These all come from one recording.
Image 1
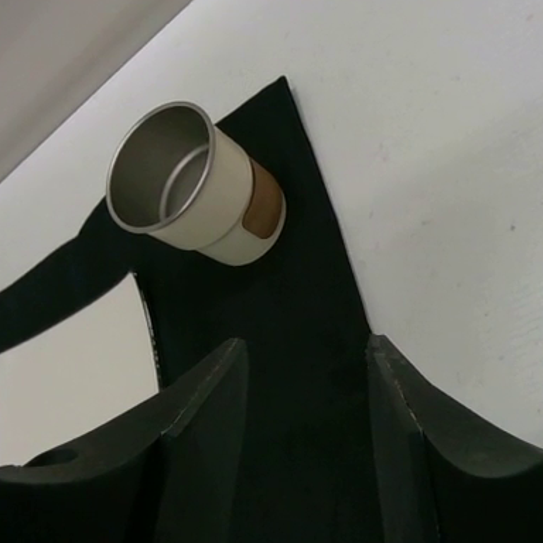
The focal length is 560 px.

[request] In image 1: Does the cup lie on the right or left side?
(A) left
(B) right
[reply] A
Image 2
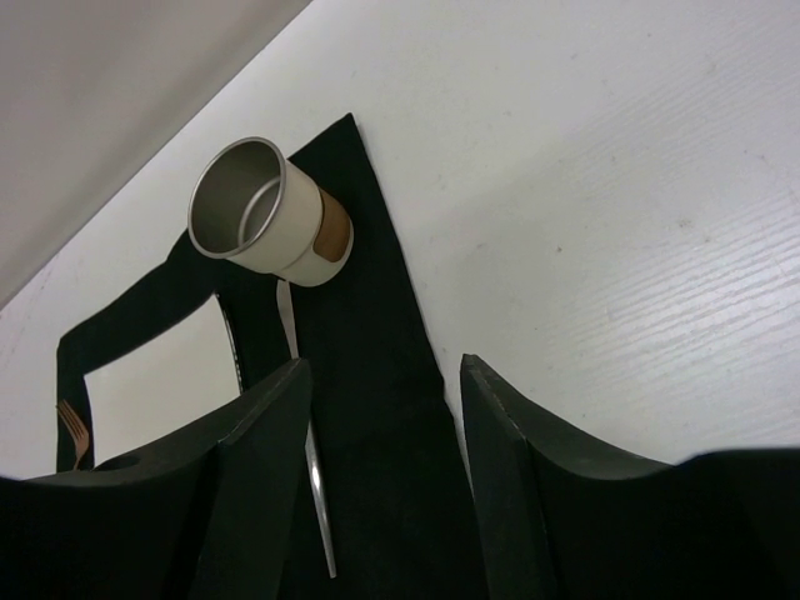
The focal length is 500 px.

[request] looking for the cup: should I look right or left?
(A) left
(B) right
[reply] A
